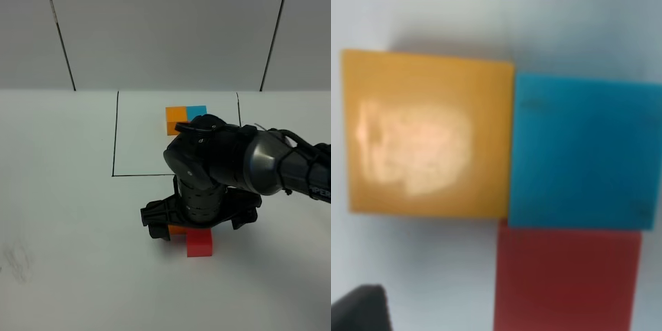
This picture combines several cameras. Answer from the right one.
Query: does the gripper's pointing line pass within 0.02 m of the blue block at (587, 153)
Result: no
Query: From the wrist cam's point of view, where is the orange block at (427, 133) relative to the gripper's aim, horizontally and vertically?
Result: Adjust 0.038 m left and 0.040 m up.
Query: How far must you still advance to be level with the orange block at (427, 133)?
Result: 0.018 m more.
Query: Report the distance the red block at (564, 290) lies ahead of the fingertips along the gripper's heading.
Result: Something like 0.015 m.
Query: How far must the end effector move forward until its tips are level with the blue block at (587, 153)?
Result: 0.017 m or so.
